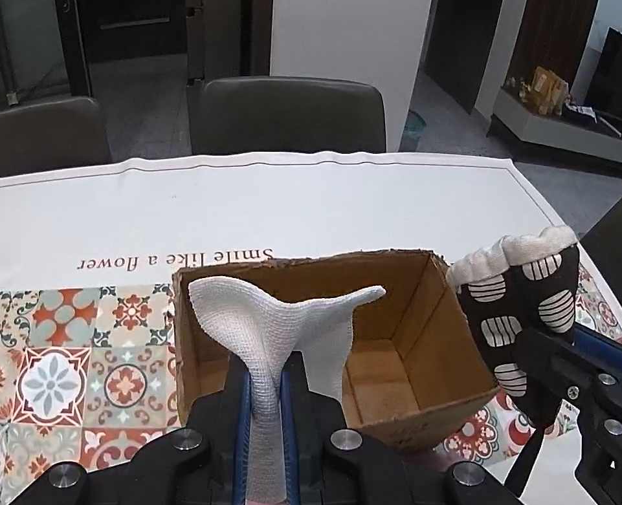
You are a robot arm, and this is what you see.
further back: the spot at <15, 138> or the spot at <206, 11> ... the spot at <206, 11>
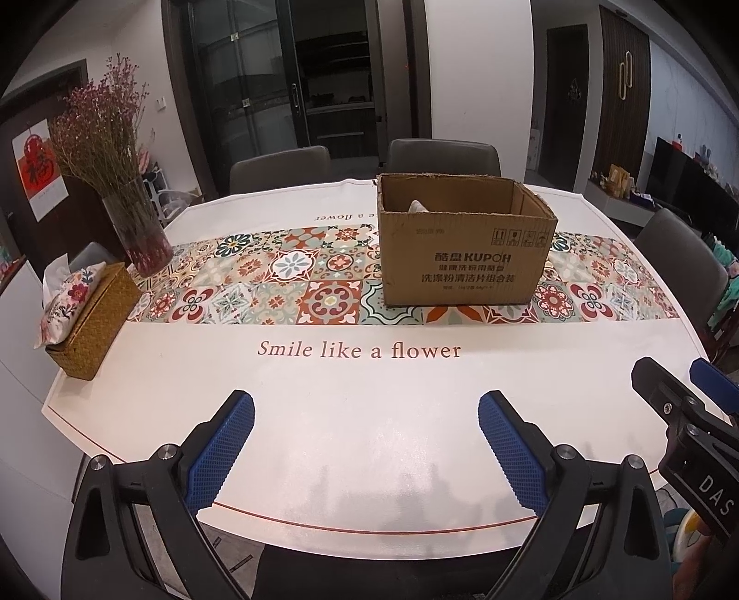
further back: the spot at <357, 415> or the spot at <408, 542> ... the spot at <357, 415>
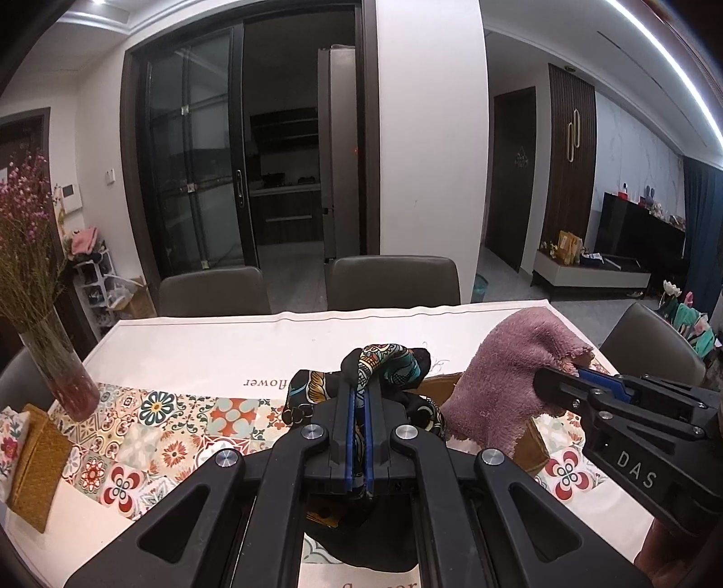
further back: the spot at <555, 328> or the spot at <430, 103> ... the spot at <430, 103>
